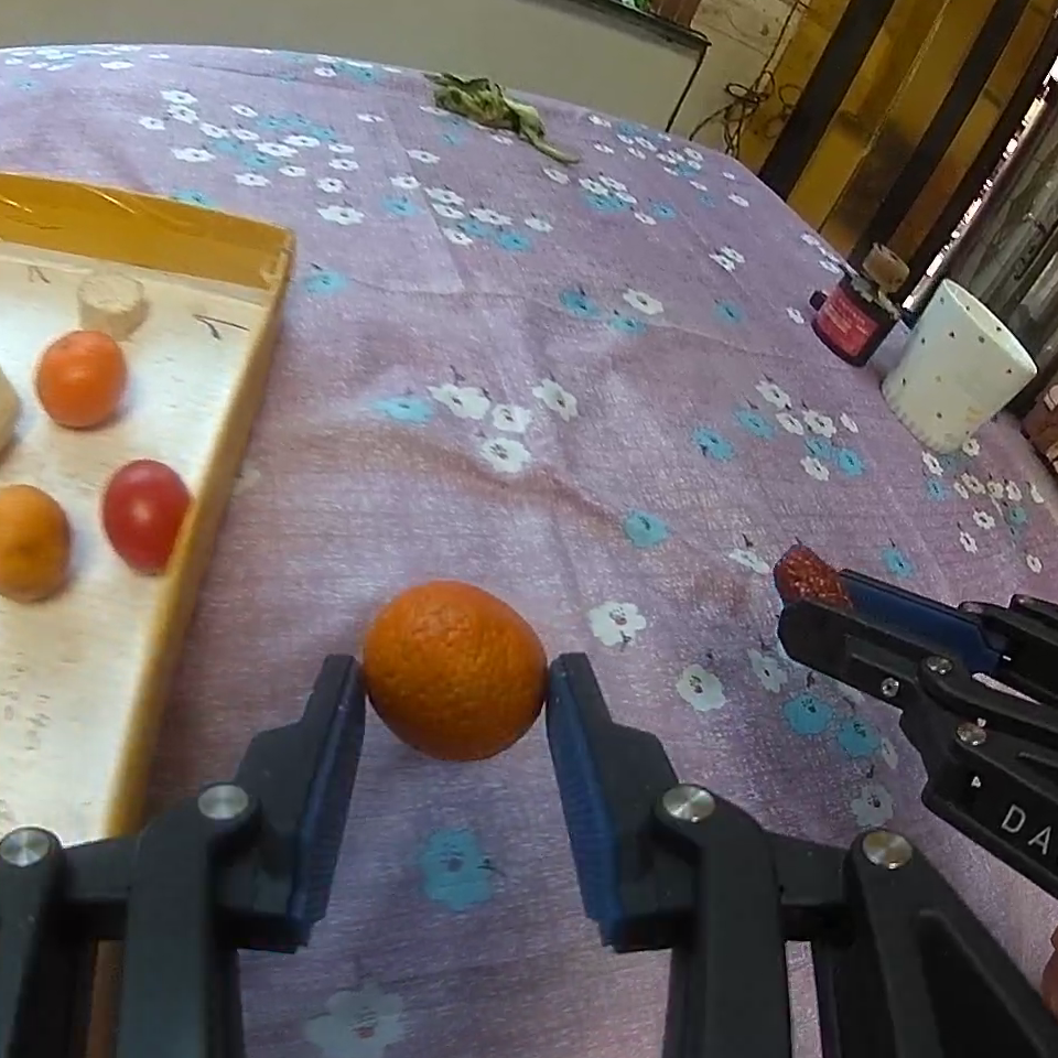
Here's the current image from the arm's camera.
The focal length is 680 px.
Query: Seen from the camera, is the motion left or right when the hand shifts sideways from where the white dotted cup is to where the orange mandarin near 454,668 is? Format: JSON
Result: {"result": "left"}
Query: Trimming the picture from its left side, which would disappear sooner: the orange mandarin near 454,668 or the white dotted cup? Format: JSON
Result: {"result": "the orange mandarin"}
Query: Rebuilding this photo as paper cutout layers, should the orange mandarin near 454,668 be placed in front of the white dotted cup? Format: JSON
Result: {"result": "yes"}
